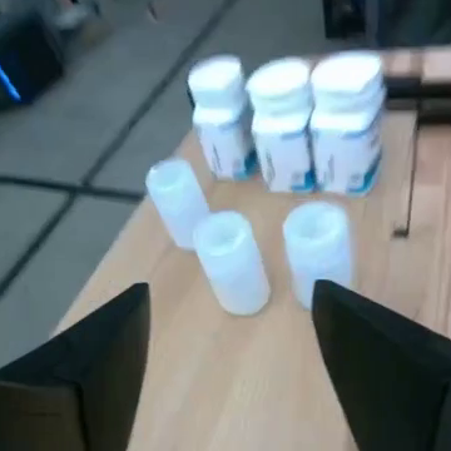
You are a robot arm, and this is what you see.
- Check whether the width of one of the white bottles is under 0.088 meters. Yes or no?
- Yes.
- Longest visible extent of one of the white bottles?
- Approx. 0.090 meters.
